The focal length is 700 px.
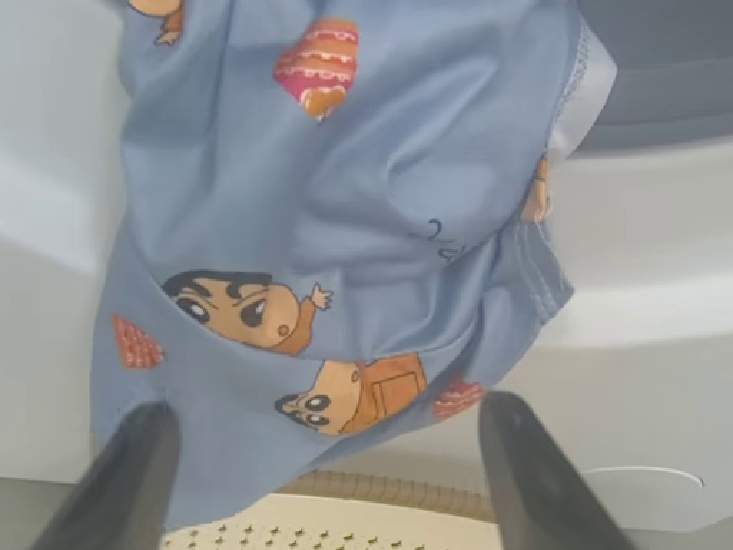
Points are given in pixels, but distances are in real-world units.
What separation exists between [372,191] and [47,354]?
0.16 meters

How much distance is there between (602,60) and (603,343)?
0.377ft

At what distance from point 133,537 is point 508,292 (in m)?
0.15

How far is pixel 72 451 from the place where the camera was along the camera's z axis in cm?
33.4

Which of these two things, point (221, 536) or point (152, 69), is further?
point (221, 536)

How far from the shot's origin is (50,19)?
0.17m

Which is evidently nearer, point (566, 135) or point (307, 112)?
point (307, 112)

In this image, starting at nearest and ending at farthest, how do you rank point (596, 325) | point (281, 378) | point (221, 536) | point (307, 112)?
point (307, 112), point (281, 378), point (596, 325), point (221, 536)

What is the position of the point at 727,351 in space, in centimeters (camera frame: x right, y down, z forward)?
(14.0, 3.0, 26.9)

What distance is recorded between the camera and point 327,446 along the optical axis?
0.22 m

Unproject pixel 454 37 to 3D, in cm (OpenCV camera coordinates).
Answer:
(2.0, -5.3, 16.2)

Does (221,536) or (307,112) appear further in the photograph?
(221,536)

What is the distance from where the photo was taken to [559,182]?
0.22 metres

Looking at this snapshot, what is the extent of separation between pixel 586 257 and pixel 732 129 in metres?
0.06

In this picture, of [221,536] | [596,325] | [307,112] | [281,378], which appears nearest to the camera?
[307,112]

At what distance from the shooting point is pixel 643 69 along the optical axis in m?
0.19

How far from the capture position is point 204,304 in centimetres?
17.3

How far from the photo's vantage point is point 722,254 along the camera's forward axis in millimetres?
247

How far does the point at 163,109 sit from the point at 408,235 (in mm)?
67

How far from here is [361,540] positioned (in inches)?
13.41

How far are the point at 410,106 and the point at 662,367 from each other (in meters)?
0.17

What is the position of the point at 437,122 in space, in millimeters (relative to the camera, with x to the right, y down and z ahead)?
(17, -35, 167)

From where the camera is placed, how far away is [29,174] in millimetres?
204
